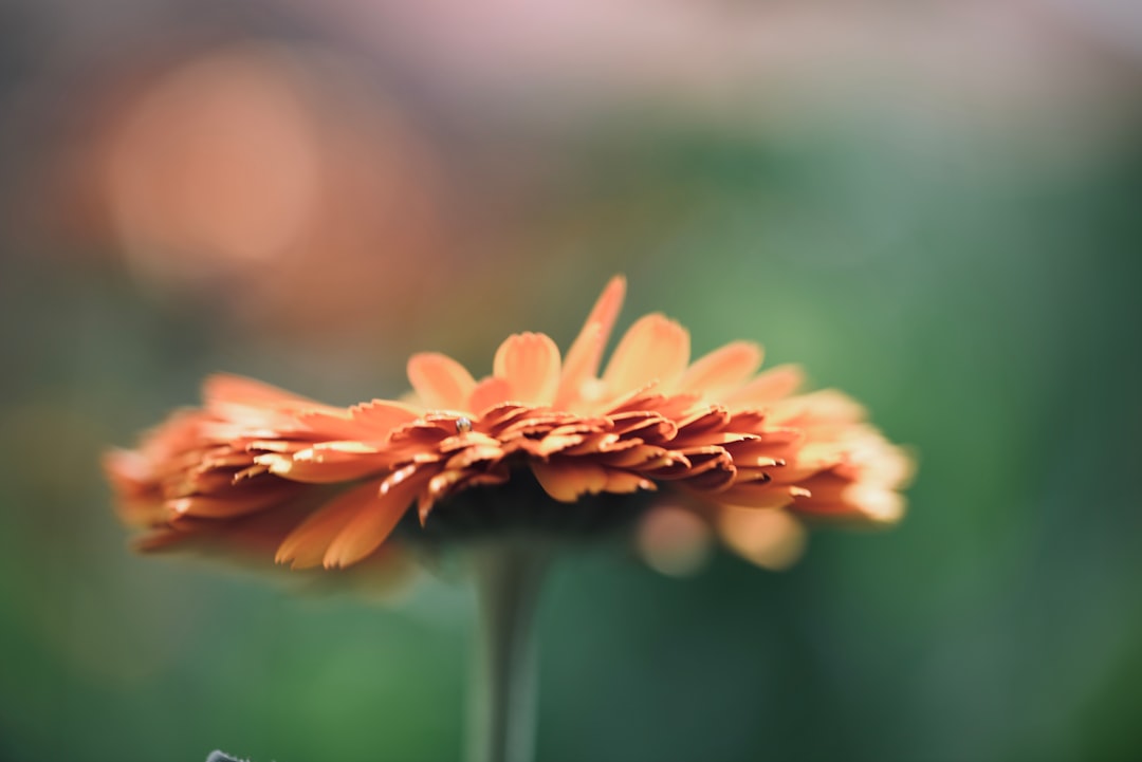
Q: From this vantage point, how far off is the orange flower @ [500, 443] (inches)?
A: Approximately 4.1 inches.
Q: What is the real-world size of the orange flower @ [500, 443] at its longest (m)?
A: I'd say 0.058 metres.
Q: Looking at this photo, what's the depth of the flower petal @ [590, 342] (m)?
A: Estimated at 0.113 metres.
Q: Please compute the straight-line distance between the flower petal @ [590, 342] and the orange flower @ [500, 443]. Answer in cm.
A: That's roughly 1.3 centimetres.
